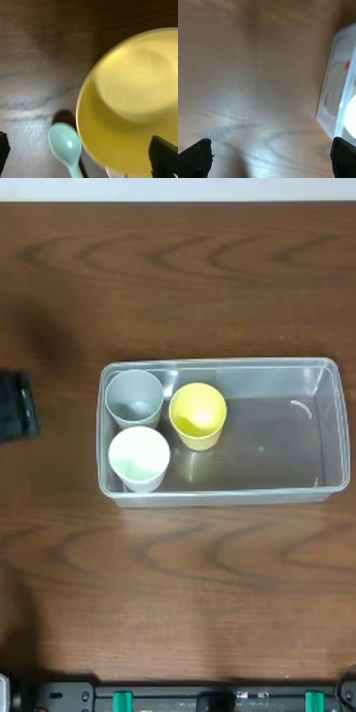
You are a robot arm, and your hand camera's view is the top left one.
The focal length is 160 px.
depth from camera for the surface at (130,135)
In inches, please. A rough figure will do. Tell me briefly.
Approximately 6 in.
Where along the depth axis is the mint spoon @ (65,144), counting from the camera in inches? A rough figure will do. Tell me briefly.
Estimated at 7 in.
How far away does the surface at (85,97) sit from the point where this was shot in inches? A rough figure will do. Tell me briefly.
Maybe 6 in.
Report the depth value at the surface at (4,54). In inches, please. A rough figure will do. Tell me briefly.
About 5 in from the camera.
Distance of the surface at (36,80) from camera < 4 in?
Nope.
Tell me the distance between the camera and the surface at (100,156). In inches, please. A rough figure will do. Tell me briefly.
About 5 in.
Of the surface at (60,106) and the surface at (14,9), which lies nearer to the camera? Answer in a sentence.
The surface at (14,9) is nearer the lens.
